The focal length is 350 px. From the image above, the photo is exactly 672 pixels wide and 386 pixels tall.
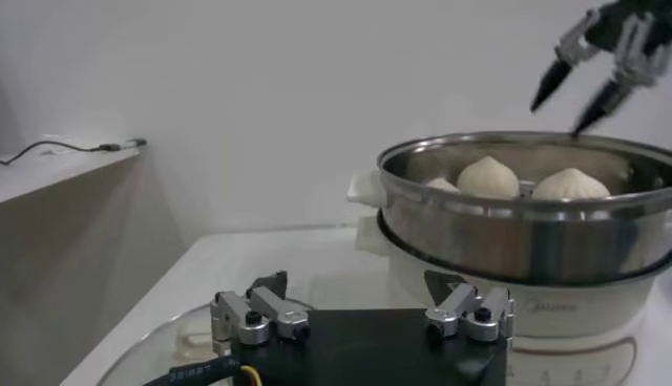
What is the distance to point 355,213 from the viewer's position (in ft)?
2.48

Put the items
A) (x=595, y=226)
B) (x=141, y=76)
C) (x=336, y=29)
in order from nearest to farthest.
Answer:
(x=595, y=226) → (x=336, y=29) → (x=141, y=76)

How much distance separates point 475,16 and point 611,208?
1.605ft

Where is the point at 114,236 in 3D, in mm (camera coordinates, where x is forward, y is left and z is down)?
(806, 528, 95)

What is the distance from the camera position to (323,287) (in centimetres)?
55.3

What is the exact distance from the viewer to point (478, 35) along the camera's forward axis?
61.6 cm

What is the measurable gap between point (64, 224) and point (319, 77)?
0.69 m

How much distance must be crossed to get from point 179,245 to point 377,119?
539 mm

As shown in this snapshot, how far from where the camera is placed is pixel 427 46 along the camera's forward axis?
63.0 centimetres

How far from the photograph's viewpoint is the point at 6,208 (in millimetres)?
793

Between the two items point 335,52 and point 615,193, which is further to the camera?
point 335,52

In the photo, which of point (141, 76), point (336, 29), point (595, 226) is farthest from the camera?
point (141, 76)

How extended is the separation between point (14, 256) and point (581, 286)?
1.14 m

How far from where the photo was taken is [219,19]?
645 mm

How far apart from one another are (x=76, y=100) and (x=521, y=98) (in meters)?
0.90

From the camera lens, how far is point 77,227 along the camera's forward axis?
0.80 m

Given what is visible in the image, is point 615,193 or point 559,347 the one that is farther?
point 615,193

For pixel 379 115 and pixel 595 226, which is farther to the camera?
pixel 379 115

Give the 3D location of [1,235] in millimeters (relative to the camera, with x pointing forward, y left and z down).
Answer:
(818, 807, 94)

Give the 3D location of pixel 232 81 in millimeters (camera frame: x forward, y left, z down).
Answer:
(682, 212, -228)

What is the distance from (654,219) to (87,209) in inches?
38.28

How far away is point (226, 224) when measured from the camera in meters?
0.78

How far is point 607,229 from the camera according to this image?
0.25 metres
